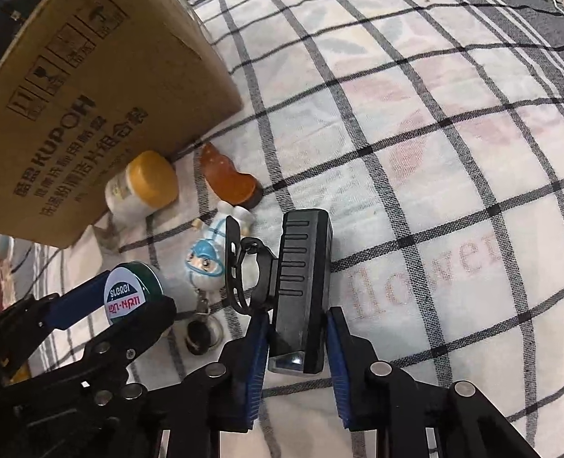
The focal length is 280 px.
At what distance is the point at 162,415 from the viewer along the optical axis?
0.200 ft

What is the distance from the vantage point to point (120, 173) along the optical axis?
6.57 inches

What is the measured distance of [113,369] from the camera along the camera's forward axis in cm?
8.8

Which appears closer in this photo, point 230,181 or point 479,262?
point 479,262

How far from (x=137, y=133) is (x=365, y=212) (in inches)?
5.96

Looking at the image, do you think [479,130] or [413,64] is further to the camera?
[413,64]

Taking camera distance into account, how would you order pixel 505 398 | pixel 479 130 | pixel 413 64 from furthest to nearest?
pixel 413 64
pixel 479 130
pixel 505 398

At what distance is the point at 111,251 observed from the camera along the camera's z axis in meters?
0.196

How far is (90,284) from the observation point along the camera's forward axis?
0.141 metres

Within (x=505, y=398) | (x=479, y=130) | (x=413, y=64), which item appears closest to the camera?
(x=505, y=398)

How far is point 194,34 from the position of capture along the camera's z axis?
138 millimetres

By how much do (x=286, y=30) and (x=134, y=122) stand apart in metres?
0.148

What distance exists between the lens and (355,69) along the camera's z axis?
167 millimetres

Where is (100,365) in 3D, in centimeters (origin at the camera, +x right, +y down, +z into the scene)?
(-7.1, 5.1, 8.3)

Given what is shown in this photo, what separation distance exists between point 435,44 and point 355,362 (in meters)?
0.213

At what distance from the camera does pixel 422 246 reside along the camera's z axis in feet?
0.430

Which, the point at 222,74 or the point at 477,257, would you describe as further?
the point at 222,74

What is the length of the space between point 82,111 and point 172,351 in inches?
6.43

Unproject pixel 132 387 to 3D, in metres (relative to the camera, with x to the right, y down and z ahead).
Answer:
(-0.045, 0.046, 0.065)

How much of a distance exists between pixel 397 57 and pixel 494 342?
0.189m

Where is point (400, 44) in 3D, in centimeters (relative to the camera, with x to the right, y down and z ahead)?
(8.4, -13.7, 16.0)

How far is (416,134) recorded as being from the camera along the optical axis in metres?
0.144

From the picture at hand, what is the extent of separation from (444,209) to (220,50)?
0.228 metres
